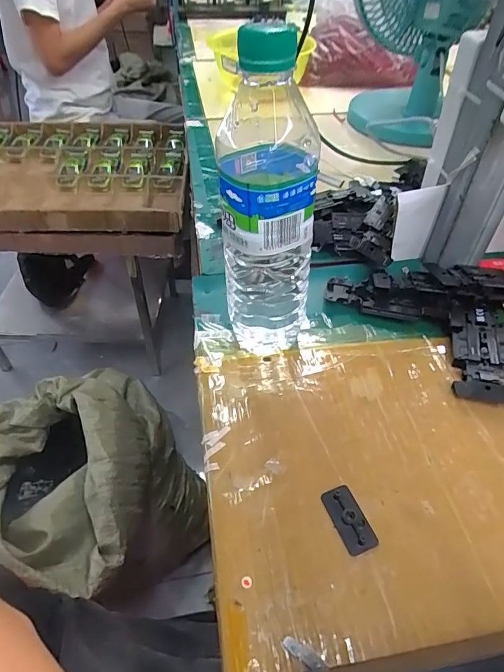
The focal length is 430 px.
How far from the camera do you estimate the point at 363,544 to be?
25.9cm

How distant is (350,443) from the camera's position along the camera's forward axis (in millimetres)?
310

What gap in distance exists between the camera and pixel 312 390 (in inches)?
13.44

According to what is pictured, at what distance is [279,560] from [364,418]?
0.120 meters

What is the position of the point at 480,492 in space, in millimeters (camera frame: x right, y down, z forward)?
(153, 105, 286)

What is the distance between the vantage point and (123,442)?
2.431 feet

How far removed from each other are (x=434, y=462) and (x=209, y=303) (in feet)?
0.770

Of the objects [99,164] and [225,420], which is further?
[99,164]

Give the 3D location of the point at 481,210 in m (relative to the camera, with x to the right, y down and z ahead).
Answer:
(0.206, -0.113, 0.384)

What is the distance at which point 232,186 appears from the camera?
269 mm

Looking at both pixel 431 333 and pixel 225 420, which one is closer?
pixel 225 420

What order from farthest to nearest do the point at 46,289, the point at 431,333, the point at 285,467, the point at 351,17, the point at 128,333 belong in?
the point at 46,289 > the point at 128,333 > the point at 351,17 > the point at 431,333 > the point at 285,467

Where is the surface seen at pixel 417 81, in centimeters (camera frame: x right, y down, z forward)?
(25.3, -38.8, 65.5)

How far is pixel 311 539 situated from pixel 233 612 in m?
0.061

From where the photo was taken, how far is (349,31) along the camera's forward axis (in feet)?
2.629

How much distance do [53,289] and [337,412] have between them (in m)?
1.363

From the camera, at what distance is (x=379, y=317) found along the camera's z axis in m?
0.400

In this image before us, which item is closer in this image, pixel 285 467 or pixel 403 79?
pixel 285 467

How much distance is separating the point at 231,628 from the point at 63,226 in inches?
33.15

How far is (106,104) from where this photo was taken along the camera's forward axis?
4.147 ft

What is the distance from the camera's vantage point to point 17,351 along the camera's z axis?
1.329m

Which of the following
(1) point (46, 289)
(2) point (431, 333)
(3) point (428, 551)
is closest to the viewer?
(3) point (428, 551)

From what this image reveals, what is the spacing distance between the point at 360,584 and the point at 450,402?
0.520ft
